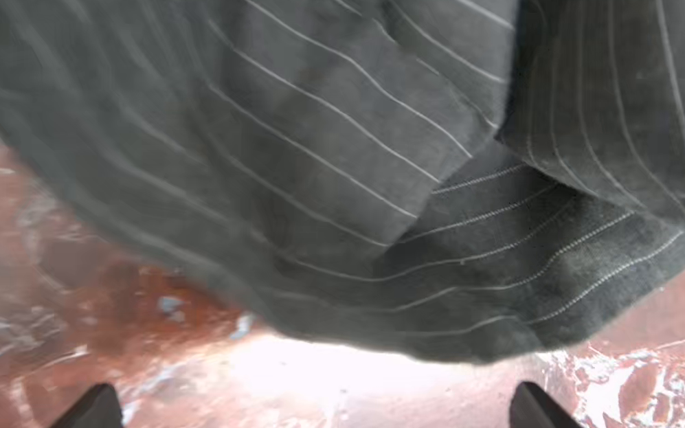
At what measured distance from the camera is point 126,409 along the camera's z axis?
0.503ft

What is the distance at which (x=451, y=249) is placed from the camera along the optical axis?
15.6 centimetres

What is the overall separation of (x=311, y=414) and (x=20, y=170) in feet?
0.39

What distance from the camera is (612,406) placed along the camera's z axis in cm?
19.7

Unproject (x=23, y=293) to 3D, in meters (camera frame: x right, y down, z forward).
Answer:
(-0.098, 0.022, 0.140)

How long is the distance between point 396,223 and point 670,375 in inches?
5.51

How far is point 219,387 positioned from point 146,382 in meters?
0.02

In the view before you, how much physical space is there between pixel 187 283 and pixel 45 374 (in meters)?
0.05

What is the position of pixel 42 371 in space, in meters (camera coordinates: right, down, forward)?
(-0.094, 0.045, 0.146)

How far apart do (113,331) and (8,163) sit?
58 millimetres

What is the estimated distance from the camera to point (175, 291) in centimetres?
15.1

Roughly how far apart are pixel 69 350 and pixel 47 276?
0.075ft

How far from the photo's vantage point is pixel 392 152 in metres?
0.13

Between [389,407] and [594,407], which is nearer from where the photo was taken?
[389,407]

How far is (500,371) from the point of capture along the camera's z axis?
18.3 cm

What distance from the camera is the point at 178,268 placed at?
14.8 cm

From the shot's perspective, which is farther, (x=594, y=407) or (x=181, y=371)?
(x=594, y=407)

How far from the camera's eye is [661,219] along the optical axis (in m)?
0.11

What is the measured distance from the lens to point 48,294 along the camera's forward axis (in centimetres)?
14.2

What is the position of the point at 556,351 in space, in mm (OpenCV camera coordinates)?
(80, 46, 187)
